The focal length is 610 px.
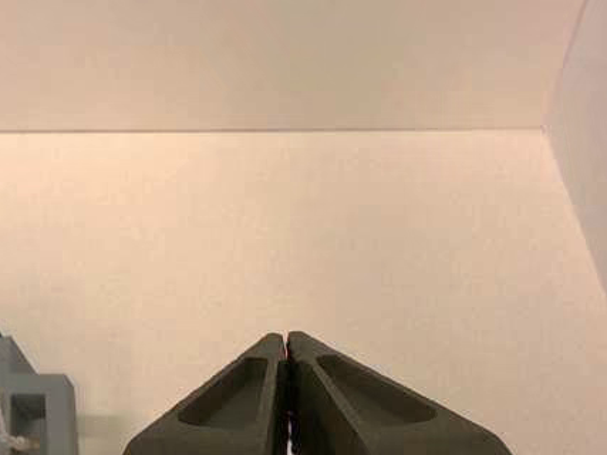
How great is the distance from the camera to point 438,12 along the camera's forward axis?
577 millimetres

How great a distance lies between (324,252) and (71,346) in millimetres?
238

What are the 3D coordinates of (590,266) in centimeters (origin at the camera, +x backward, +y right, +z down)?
(-55.7, 25.3, 3.5)

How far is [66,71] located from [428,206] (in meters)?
0.393

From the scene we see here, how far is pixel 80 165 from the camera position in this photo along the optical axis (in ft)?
2.086

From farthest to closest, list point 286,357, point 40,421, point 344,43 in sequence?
point 344,43 → point 40,421 → point 286,357

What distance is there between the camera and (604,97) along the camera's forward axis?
55.3 cm

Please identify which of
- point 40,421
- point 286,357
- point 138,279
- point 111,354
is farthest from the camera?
point 138,279

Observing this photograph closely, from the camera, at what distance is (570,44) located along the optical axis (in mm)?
608

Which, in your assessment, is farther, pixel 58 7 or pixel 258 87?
pixel 258 87

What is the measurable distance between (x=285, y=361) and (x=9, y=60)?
598 millimetres

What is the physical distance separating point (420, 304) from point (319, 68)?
10.11 inches

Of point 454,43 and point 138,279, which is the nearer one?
point 138,279

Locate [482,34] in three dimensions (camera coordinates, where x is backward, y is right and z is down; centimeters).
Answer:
(-59.4, 16.8, -18.2)

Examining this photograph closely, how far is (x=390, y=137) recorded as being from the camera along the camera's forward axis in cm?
66.5

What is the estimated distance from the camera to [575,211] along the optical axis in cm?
59.8

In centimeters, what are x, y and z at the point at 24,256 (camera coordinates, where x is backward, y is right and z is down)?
(-55.5, -26.6, 2.8)

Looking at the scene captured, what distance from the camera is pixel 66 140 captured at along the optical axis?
663 millimetres

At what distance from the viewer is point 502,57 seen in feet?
2.011

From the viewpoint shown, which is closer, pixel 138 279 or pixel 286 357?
pixel 286 357

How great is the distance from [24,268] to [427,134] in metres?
0.435

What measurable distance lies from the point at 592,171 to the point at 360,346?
271 mm

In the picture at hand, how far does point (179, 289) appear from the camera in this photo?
0.533 metres
